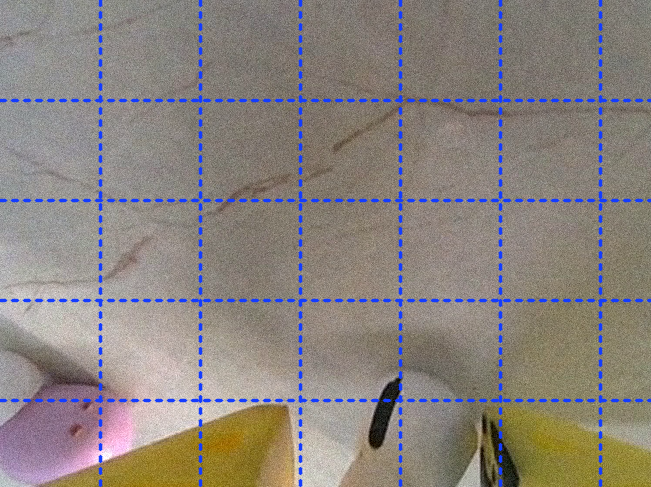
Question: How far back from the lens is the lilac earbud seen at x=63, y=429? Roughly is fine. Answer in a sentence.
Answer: I'd say 108 mm.

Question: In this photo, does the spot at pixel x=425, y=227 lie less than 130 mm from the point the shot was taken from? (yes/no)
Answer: Yes

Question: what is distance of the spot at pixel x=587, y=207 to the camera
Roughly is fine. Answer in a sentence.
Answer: I'd say 67 mm.

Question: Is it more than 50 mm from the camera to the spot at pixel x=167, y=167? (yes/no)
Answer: Yes

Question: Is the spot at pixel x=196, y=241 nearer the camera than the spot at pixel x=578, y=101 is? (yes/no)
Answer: No

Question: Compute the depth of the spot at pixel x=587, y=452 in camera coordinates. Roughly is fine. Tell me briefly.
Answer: About 74 mm.

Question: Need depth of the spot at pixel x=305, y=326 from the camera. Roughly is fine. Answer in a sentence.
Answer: The spot at pixel x=305, y=326 sits about 92 mm away.

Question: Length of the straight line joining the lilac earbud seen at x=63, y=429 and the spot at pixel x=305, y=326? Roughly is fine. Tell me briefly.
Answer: roughly 43 mm

